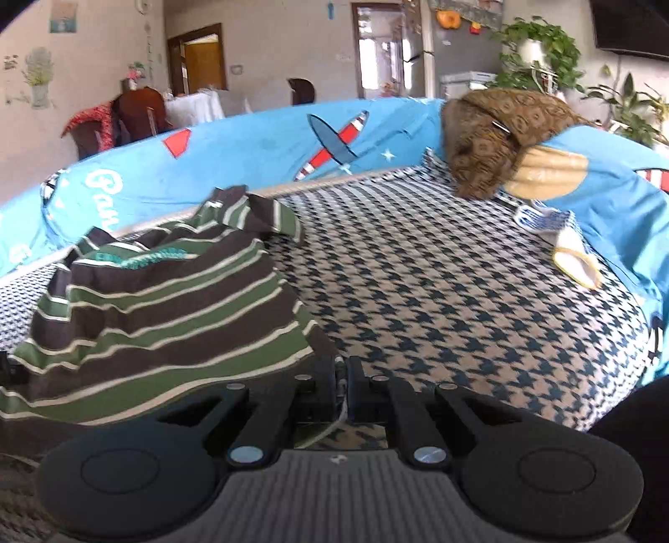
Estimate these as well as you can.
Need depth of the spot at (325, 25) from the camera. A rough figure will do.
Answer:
approximately 2.9 m
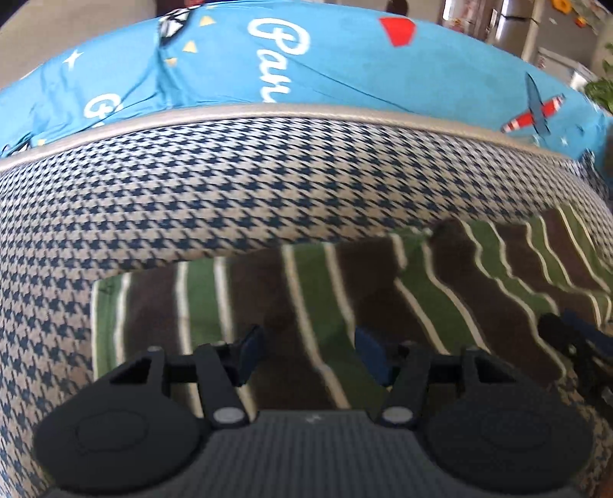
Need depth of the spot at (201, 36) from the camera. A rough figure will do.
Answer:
approximately 0.3 m
